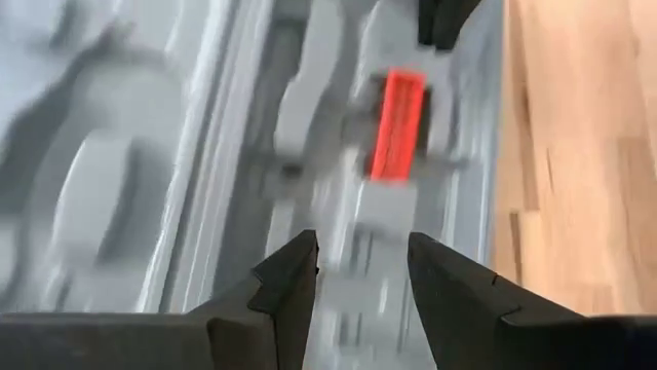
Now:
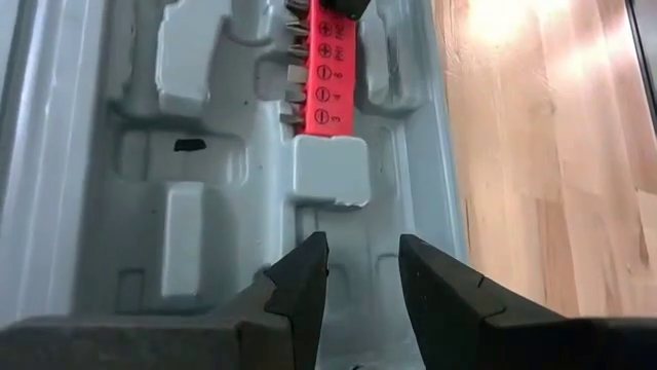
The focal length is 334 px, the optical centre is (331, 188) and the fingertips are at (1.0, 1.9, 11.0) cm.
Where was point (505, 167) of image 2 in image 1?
[585, 121]
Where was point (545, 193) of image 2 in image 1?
[628, 129]
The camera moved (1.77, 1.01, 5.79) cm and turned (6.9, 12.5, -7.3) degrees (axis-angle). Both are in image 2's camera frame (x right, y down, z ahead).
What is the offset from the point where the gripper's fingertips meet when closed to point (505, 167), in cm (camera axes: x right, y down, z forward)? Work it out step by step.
Same point in image 1: (585, 121)
Lens distortion: small, but the point shifts too little to triangulate reliably
Depth by eye: about 17.8 cm
Right of the camera = (x - centre x) * depth / focal length = (505 - 331) * 17.8 / 334 = 9.3 cm
Down from the camera = (y - centre y) * depth / focal length = (167 - 188) * 17.8 / 334 = -1.1 cm
From the fingertips = (right, down, depth) - fingertips = (9.3, -1.1, 17.8) - (1.0, 1.9, 11.0) = (8.3, -3.0, 6.8) cm
Would closing now pinch that exact spot? no
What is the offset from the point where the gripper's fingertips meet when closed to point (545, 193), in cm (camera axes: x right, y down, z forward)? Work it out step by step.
Same point in image 1: (628, 129)
Lens distortion: small
With the camera's turn undone = (628, 129) rotated by (-6.9, -12.5, 7.3) degrees = (518, 203)
Parallax in x = 518 - 545 = -27 px
Pixels from centre = 518 - 331 = 187 px
Depth = (focal length * move right - pixels from centre * move ahead) / parallax = (334 * 1.77 - 187 * 5.79) / (-27) = (591.18 - 1082.73) / (-27) = -491.55 / (-27) = 18.2 cm
Right of the camera: about 11.9 cm
Down from the camera: about 0.3 cm
From the fingertips = (right, down, depth) - fingertips = (11.9, 0.3, 18.2) - (1.0, 1.9, 11.0) = (10.9, -1.6, 7.2) cm
Would closing now pinch that exact spot? no
